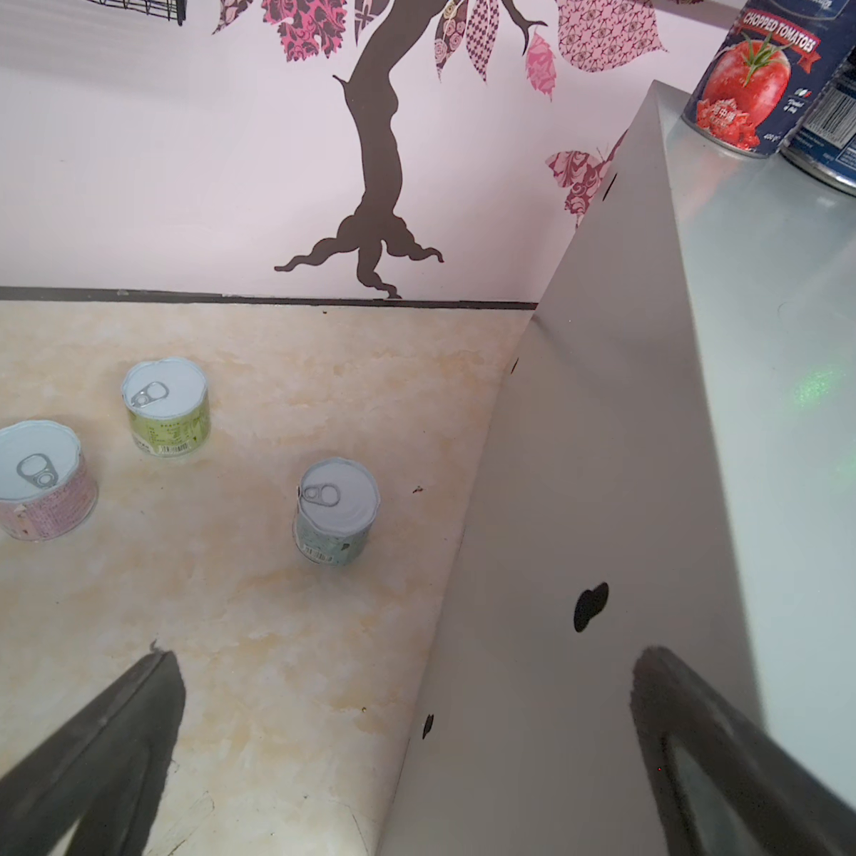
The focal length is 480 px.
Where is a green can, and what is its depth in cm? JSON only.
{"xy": [163, 387], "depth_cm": 45.7}
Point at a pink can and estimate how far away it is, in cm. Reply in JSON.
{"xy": [35, 486], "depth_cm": 37.1}
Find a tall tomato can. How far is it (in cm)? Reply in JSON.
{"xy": [791, 40], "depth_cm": 30.3}
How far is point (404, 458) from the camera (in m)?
0.548
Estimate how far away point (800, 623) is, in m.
0.106
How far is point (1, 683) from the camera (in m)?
0.342
